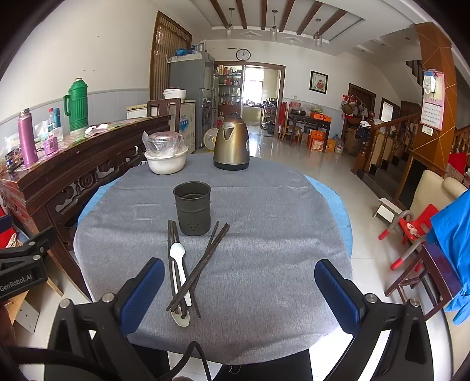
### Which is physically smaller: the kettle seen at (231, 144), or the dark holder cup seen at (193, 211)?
the dark holder cup

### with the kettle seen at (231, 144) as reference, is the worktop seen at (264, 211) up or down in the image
down

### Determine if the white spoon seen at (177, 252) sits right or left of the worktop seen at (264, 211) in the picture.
left

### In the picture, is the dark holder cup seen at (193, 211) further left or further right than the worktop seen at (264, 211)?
left

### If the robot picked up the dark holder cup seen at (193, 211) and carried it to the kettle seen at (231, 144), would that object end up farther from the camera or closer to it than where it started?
farther

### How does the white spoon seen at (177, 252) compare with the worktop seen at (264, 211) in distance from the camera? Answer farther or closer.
closer

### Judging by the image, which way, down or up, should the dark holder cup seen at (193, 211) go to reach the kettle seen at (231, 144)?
up

